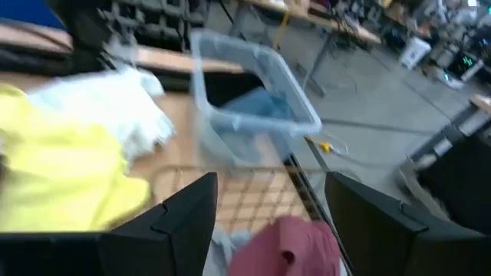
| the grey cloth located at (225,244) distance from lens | 29.2 cm |
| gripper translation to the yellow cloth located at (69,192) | 19.3 cm to the left, 8.3 cm down and 12.1 cm forward |
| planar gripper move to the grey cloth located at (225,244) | 3.5 cm to the left and 16.3 cm down |
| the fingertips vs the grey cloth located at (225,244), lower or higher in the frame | higher |
